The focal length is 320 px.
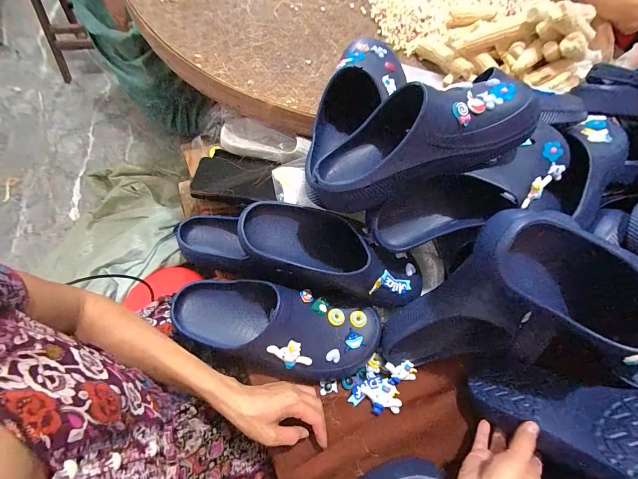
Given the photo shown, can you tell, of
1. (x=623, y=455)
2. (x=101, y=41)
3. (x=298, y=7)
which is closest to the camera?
(x=623, y=455)

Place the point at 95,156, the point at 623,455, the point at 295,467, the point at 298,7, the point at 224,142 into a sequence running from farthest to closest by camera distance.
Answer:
the point at 95,156 > the point at 298,7 > the point at 224,142 > the point at 295,467 > the point at 623,455

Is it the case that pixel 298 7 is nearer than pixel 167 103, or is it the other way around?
pixel 298 7

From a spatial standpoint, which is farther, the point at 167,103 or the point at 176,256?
the point at 167,103

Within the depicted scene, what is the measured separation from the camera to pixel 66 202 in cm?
136.6

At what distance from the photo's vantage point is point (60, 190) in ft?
4.576

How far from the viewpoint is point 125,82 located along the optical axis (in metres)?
1.268

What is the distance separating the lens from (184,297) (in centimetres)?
48.1

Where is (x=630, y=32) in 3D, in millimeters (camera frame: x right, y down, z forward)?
(774, -514, 787)

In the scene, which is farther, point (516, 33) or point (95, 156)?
point (95, 156)

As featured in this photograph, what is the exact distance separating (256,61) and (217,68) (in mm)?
88

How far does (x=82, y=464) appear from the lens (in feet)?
0.742

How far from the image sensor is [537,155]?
41.5 cm

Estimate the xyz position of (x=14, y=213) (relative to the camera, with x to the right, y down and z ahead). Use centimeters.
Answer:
(-130.3, -10.9, 135.6)

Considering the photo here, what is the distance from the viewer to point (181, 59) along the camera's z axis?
557mm

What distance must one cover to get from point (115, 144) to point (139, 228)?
747 millimetres

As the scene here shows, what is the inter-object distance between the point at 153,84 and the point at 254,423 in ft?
4.350

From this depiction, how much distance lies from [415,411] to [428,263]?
22.5 centimetres

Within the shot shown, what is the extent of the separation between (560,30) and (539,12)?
60mm

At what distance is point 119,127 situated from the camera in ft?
5.248

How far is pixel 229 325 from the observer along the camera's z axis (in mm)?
476

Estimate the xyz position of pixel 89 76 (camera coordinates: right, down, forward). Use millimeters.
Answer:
(-1285, -911, 1771)

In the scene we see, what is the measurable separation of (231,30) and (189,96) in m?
0.629
